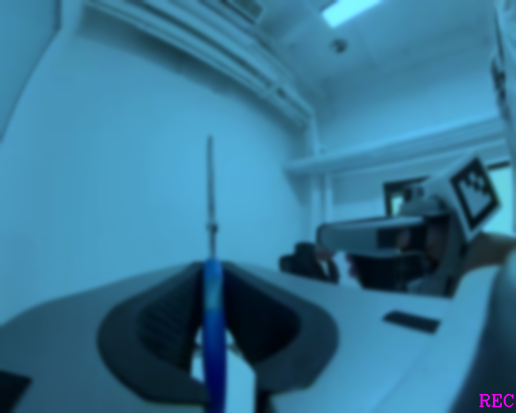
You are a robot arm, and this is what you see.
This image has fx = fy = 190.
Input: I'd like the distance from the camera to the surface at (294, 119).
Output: As far as I can tell, the surface at (294, 119) is 2.5 m from the camera.
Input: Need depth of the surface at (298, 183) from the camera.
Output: The camera sees the surface at (298, 183) at a depth of 2.9 m.
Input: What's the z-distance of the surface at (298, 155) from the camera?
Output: The camera's distance to the surface at (298, 155) comes out to 2.9 m.
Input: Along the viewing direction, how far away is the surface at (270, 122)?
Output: The distance from the camera to the surface at (270, 122) is 2.5 m.
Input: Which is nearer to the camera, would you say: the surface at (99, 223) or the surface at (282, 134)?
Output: Between the surface at (282, 134) and the surface at (99, 223), the nearer to the camera turns out to be the surface at (99, 223).
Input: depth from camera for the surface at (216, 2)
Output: The estimated depth of the surface at (216, 2) from the camera is 0.9 m.
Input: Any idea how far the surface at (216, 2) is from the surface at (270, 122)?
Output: In the real scene, the surface at (216, 2) and the surface at (270, 122) are separated by 1.7 m, point to point.
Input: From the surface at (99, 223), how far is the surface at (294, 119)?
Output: The distance separating the surface at (99, 223) and the surface at (294, 119) is roughly 2.6 m.
